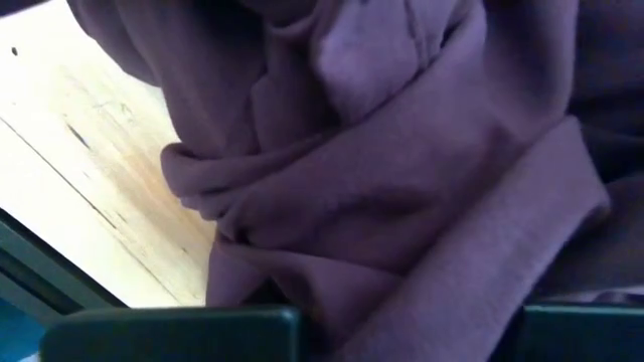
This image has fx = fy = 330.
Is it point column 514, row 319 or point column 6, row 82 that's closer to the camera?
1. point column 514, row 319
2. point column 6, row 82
1. point column 514, row 319
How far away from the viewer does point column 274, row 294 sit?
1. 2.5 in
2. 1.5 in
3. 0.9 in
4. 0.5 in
1. 2.5 in
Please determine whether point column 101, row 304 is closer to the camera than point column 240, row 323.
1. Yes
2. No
2. No
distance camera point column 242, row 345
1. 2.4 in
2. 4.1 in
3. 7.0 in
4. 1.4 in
4. 1.4 in
